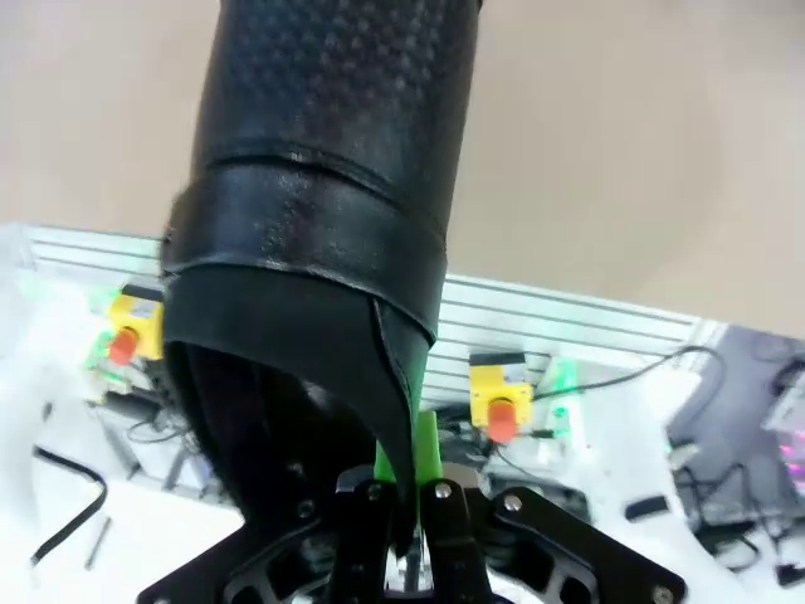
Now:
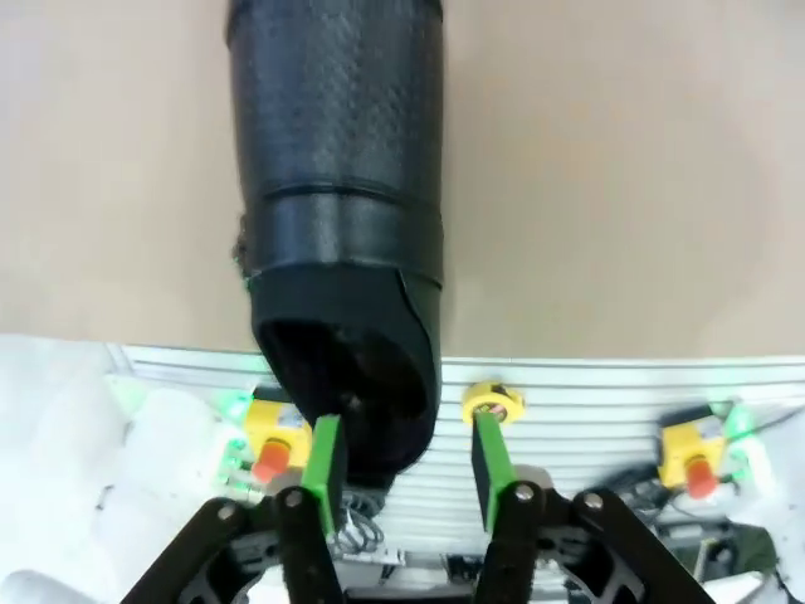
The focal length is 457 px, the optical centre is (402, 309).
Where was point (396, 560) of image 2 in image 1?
hidden
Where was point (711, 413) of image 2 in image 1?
[523, 361]
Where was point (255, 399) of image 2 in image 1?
[122, 294]
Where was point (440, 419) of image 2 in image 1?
hidden
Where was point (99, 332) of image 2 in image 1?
out of view
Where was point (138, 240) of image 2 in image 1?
[23, 141]
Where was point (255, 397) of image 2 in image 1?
[123, 292]
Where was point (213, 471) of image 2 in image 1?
[82, 357]
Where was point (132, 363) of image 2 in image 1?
[34, 259]
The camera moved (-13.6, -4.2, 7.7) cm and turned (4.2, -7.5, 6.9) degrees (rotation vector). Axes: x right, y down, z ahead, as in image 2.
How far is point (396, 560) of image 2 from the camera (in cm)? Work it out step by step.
In image 1: hidden, so can't triangulate
Estimated depth ≈ 77.0 cm
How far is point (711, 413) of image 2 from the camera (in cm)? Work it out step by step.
In image 1: (523, 361)
Lens distortion: too large to triangulate
Estimated depth ≈ 45.6 cm
